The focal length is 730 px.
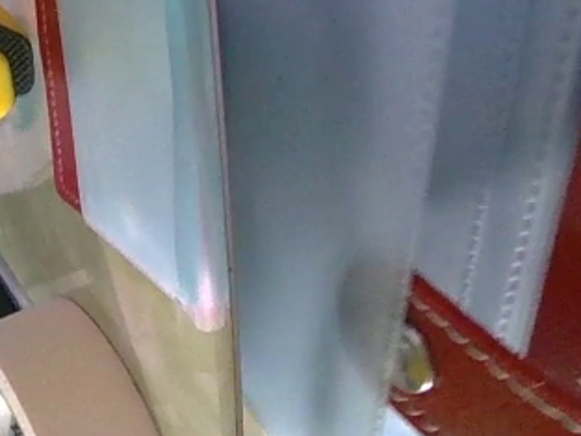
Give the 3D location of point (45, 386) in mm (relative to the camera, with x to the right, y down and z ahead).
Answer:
(-81, 56, 233)

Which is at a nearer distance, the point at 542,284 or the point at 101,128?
the point at 542,284

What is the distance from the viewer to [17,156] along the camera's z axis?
0.27 metres

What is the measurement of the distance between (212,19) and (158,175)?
0.05 m

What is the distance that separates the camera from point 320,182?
0.304 feet

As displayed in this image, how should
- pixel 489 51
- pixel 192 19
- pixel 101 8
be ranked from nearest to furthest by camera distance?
1. pixel 489 51
2. pixel 192 19
3. pixel 101 8

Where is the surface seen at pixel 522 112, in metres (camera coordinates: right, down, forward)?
(0.022, -0.010, 0.070)

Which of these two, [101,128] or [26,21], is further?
[26,21]

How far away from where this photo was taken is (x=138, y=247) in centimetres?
16.8

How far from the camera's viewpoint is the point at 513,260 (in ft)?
0.25

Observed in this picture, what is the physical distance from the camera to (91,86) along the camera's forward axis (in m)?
0.16

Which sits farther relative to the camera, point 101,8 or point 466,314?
point 101,8

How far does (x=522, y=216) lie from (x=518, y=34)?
18 millimetres

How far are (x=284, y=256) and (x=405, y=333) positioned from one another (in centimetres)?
2.4

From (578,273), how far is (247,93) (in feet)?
0.16

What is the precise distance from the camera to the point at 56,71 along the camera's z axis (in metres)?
0.18

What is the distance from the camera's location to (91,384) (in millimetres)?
238

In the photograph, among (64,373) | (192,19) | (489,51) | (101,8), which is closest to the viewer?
(489,51)

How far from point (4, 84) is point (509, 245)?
0.13 m

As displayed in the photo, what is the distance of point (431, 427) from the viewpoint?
0.09m

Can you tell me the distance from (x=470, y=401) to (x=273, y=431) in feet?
0.18

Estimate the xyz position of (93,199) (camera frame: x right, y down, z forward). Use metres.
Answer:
(-0.050, -0.005, 0.181)

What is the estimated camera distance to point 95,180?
17.7 centimetres
